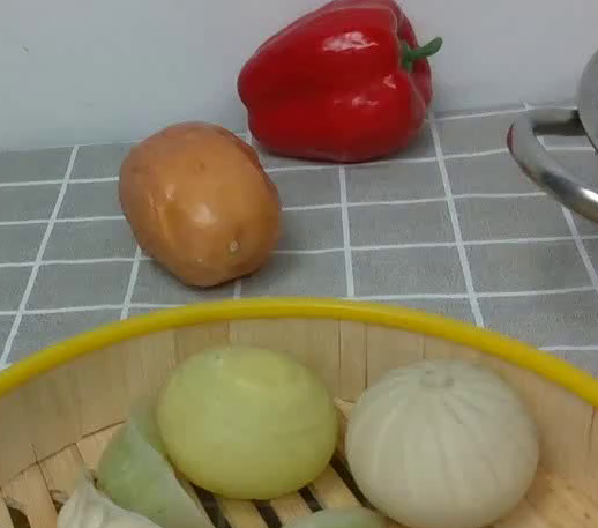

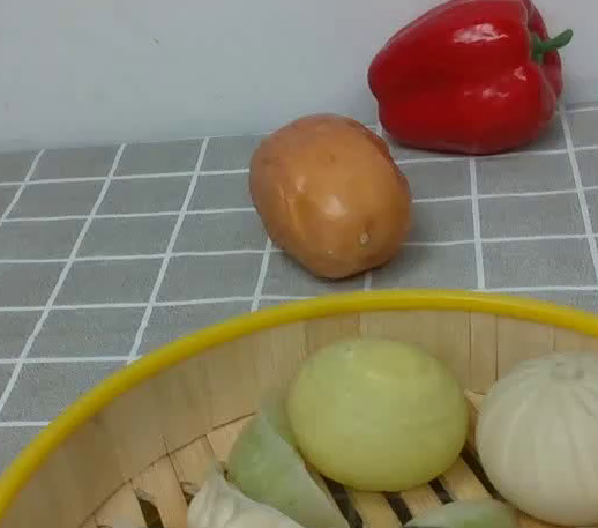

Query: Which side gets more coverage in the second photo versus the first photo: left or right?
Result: left
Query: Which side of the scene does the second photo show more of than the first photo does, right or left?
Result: left
